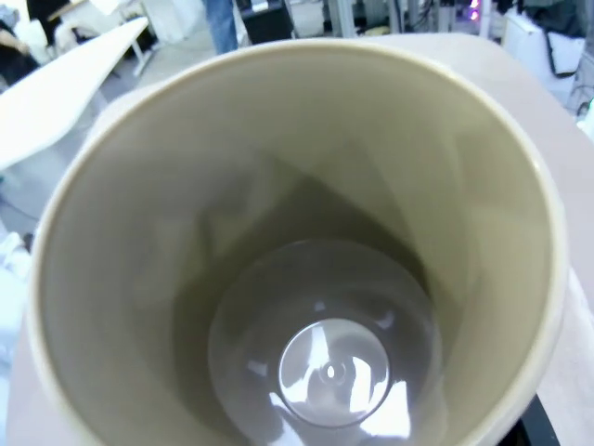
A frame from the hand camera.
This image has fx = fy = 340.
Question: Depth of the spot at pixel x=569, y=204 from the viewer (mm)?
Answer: 214

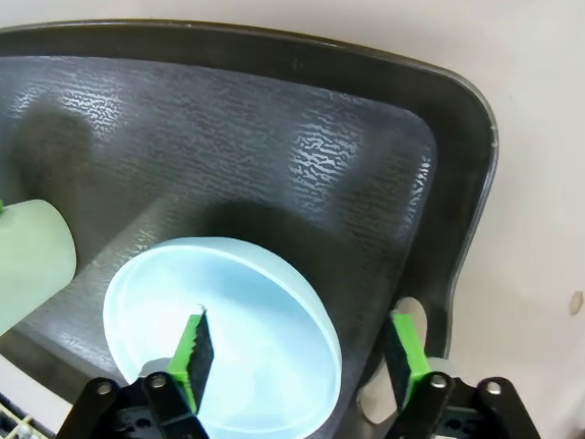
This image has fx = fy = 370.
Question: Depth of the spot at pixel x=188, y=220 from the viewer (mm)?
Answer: 194

